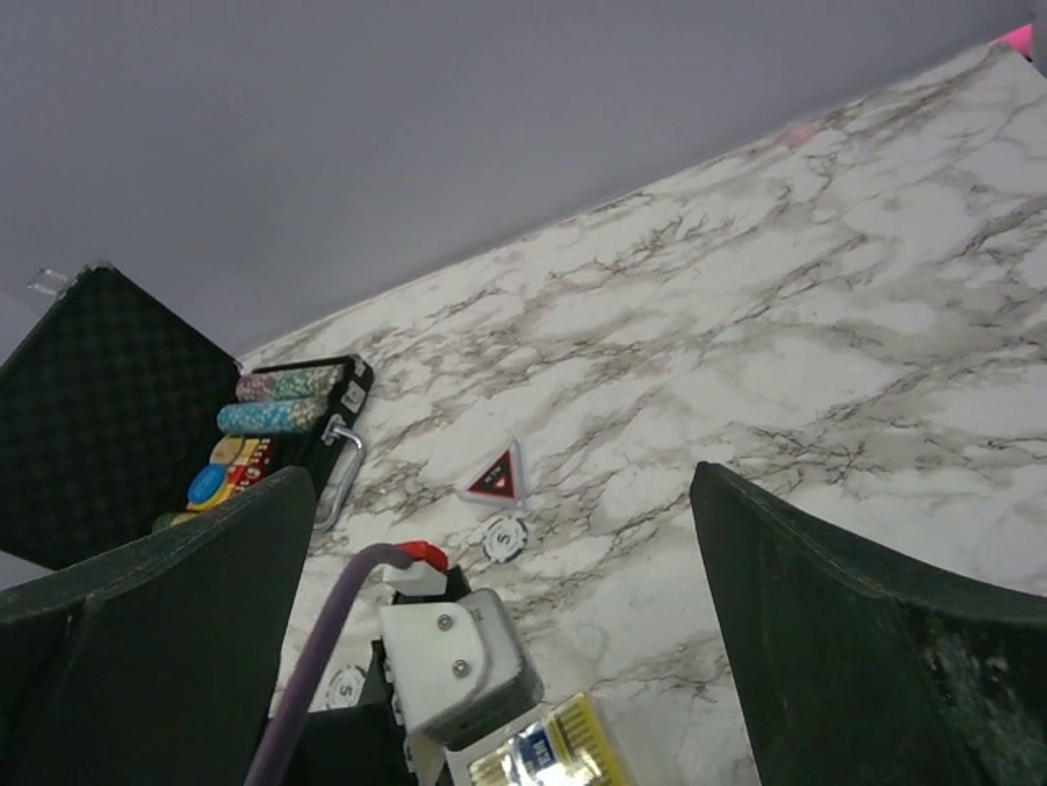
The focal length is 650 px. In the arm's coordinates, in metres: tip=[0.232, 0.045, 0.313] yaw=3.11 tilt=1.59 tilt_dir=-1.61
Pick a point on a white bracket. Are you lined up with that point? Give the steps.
White bracket: at (452, 657)
Spot straight below the gripper: (776, 754)
Offset right in the image ≈ -0.066 m
Offset up in the image ≈ -0.004 m
Image right, in the arm's axes = (cos(yaw), sin(yaw)) = (cos(3.11), sin(3.11)) = (-1.000, 0.032)
Image up, in the arm's axes = (-sin(yaw), cos(yaw)) = (-0.032, -1.000)
Move = offset right × image right + offset up × image up = -0.066 × (-1.000, 0.032) + (-0.004) × (-0.032, -1.000) = (0.066, 0.002) m
New position = tip + move = (0.232, 0.045) + (0.066, 0.002) = (0.298, 0.047) m
Distance to move = √(0.066² + 0.002²) = 0.066 m
Lined up (within 0.02 m)? 0.066 ≥ 0.02, so no
